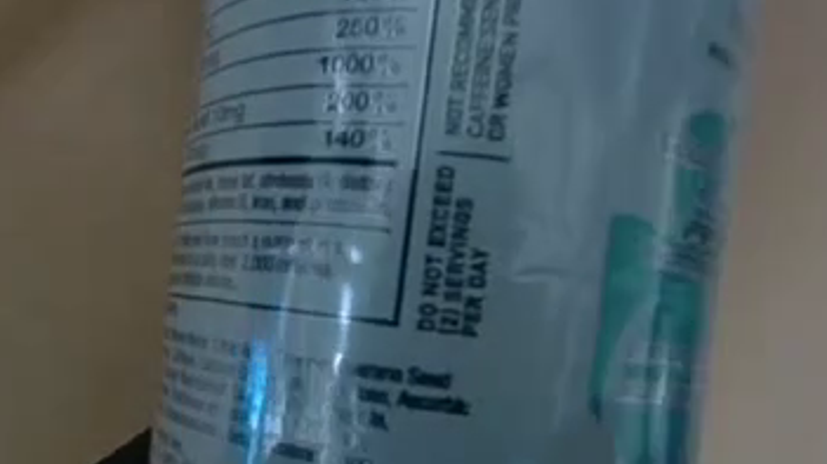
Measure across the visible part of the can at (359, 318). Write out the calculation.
Actual size ≈ 5.2 cm
Edges: (173, 297), (706, 358)
Size in pixels = √((706 − 173)² + (358 − 297)²) = 536 px
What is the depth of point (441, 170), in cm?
6.3
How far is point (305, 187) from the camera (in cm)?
6.6
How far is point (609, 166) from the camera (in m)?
0.065
